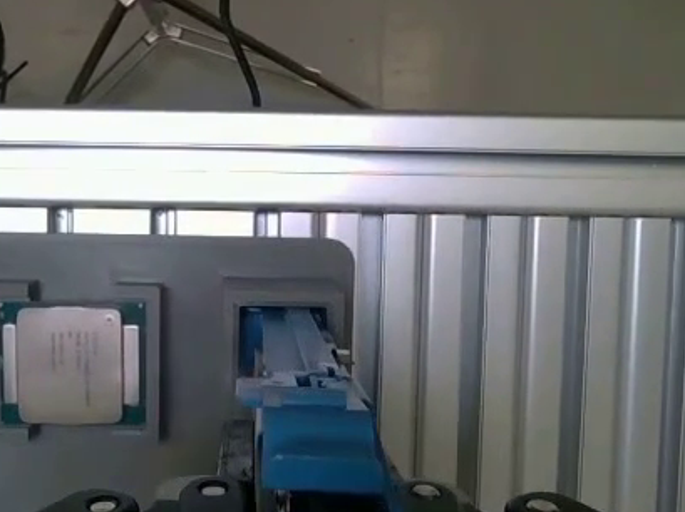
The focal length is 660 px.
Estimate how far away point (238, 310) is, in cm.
23.4
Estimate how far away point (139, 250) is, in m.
0.244
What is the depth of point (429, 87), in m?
1.078
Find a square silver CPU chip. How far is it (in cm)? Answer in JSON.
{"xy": [69, 347], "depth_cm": 23.1}
